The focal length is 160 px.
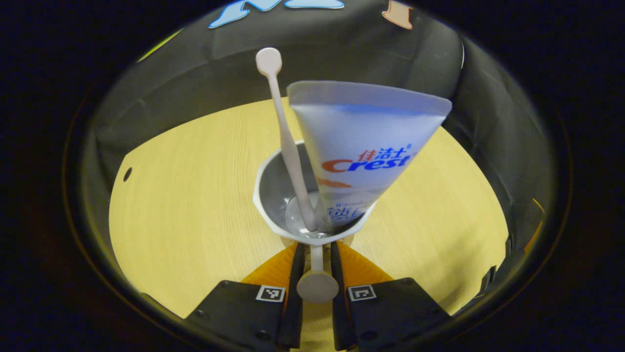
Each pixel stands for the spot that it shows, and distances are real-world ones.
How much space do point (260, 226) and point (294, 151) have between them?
12.2 centimetres

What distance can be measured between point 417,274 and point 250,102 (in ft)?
1.89

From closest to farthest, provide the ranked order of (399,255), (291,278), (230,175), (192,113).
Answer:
(291,278) → (399,255) → (230,175) → (192,113)

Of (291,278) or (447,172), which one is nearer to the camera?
(291,278)

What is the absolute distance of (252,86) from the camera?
0.33 metres

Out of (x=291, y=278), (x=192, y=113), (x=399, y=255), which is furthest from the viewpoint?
(x=192, y=113)

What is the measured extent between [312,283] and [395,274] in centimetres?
14.5

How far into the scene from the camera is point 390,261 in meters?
0.15

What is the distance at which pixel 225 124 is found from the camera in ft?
0.97

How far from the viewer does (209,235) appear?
0.16 m

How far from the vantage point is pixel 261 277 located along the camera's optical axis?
0.08m

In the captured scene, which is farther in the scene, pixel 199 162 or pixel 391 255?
pixel 199 162

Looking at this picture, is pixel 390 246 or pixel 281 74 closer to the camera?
pixel 390 246

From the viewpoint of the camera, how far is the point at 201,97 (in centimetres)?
29.5

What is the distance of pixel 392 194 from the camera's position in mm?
211

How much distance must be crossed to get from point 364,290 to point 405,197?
0.19m

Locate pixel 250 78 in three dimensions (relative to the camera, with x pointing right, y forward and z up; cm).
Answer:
(-17.1, 30.7, 31.1)

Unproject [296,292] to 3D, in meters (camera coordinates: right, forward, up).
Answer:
(-0.010, 0.066, -0.070)

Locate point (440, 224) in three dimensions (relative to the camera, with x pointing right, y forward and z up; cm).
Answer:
(20.4, 18.1, -8.1)

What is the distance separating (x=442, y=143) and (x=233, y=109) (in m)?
0.57

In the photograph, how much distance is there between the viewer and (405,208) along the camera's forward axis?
199 millimetres

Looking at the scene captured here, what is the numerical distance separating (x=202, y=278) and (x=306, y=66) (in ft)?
1.82

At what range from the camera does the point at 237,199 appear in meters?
0.20
